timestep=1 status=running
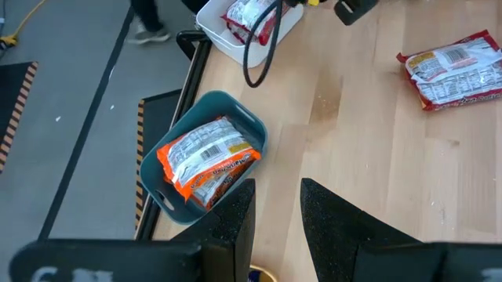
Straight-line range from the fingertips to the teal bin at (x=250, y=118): 12.4 inches.
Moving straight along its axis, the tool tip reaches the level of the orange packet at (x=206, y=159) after 10.0 inches.
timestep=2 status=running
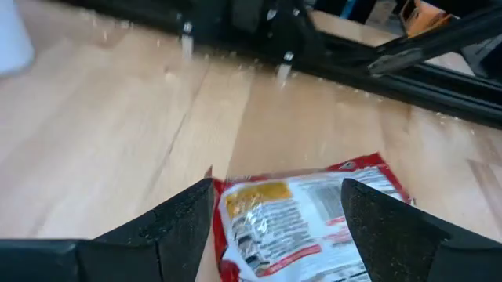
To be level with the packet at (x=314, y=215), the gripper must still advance 1.0 inches.
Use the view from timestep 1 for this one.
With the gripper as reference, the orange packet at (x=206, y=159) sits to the left.
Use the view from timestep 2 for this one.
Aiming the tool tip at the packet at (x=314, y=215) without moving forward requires 1.0 inches to the right and 1.3 inches down.
